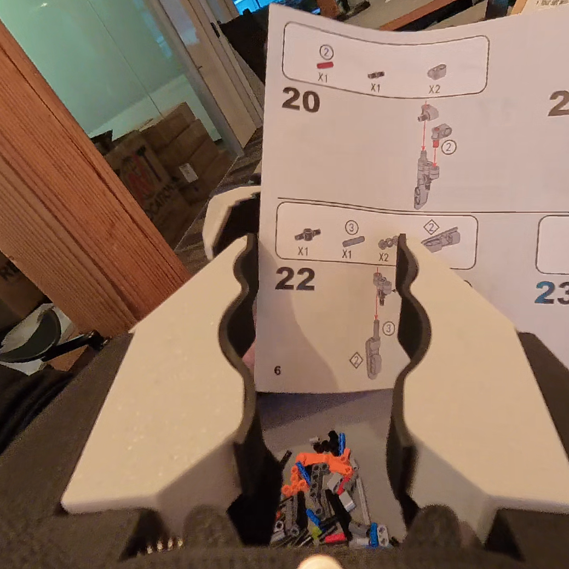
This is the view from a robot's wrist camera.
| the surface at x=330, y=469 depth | 381 mm |
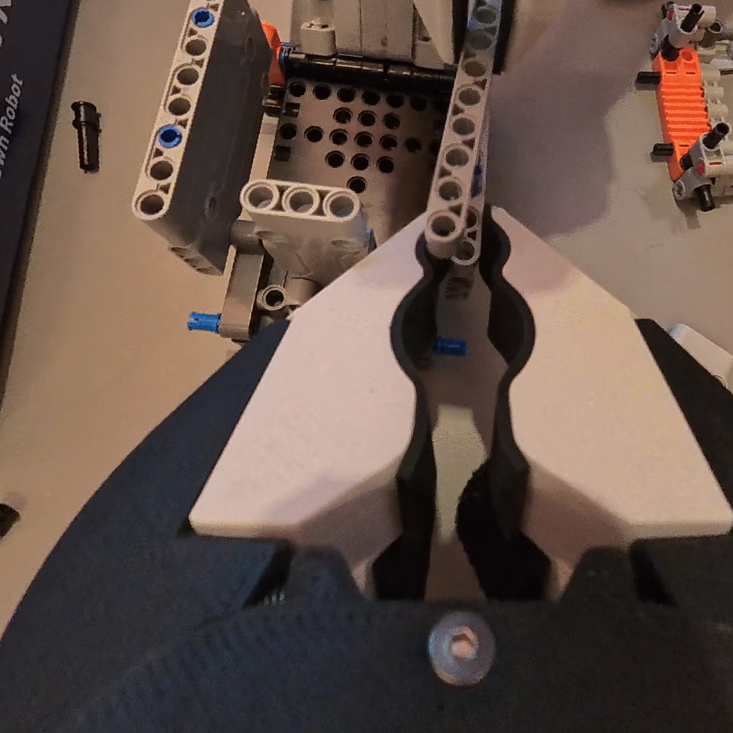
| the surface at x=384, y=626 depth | 56 mm |
